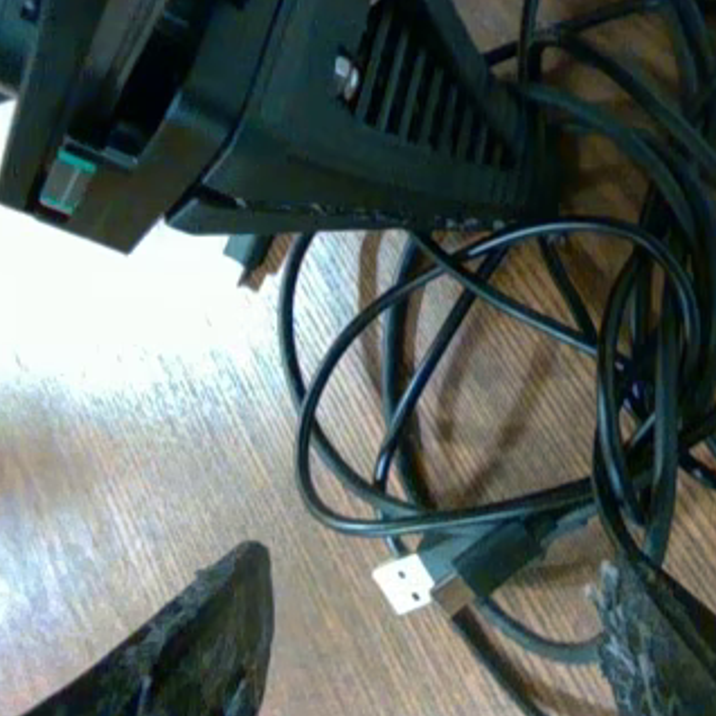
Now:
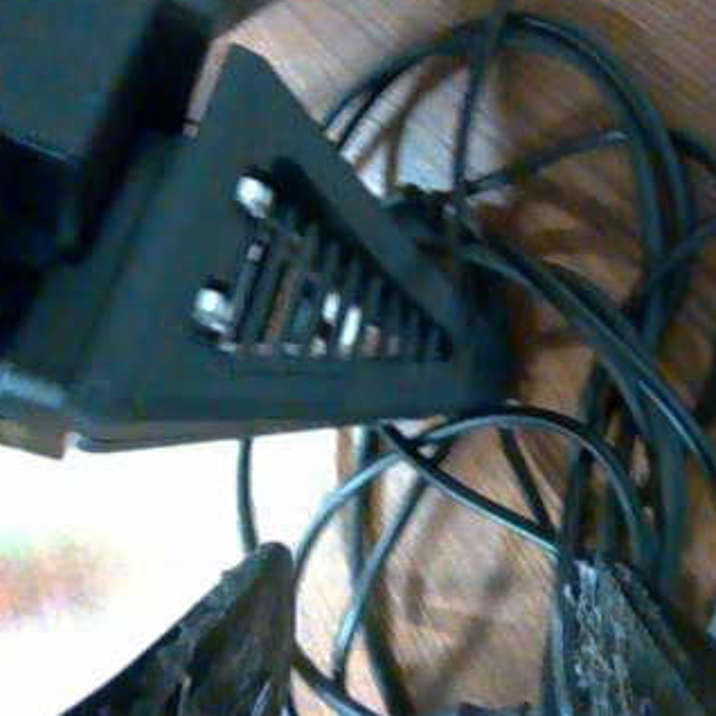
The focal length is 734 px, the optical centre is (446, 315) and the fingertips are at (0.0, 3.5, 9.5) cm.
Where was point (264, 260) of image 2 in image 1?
[369, 49]
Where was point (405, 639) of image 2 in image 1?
[437, 455]
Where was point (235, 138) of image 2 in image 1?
out of view
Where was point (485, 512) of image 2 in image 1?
[527, 318]
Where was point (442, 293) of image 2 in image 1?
[510, 111]
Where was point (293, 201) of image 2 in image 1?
[390, 6]
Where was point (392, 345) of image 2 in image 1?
[465, 150]
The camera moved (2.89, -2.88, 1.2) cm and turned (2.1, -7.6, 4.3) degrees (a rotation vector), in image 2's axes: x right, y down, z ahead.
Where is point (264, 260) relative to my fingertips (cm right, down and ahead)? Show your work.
Match in image 1: (369, 49)
Lens distortion: small
Without the rotation = (369, 49) rotated by (-2.1, 7.6, -4.3) degrees = (449, 83)
Disparity in x = 449 - 264 = 185 px
Pixels from centre = 449 - 446 = 3 px
Depth = (focal length * move right - pixels from centre * move ahead) / disparity = (734 * 2.89 - 3 * 1.2) / 185 = (2121.26 - 3.6) / 185 = 2117.66 / 185 = 11.4 cm
Right of the camera = (x - centre x) * depth / focal length = (264 - 446) * 11.4 / 734 = -2.8 cm
Down from the camera = (y - centre y) * depth / focal length = (260 - 315) * 11.4 / 734 = -0.9 cm
Offset = (right, down, depth) - fingertips = (-2.8, -0.9, 11.4) - (0.0, 3.5, 9.5) = (-2.8, -4.4, 1.9) cm
Would the fingertips close on that exact spot? no
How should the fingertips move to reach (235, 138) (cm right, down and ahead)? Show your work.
Match in image 1: out of view, so can't triangulate
Depth ≈ 11.1 cm
Right of the camera = (x - centre x) * depth / focal length = (235 - 446) * 11.1 / 734 = -3.2 cm
Down from the camera = (y - centre y) * depth / focal length = (138 - 315) * 11.1 / 734 = -2.7 cm
Offset = (right, down, depth) - fingertips = (-3.2, -2.7, 11.1) - (0.0, 3.5, 9.5) = (-3.2, -6.2, 1.6) cm
Would the fingertips close on that exact spot? no
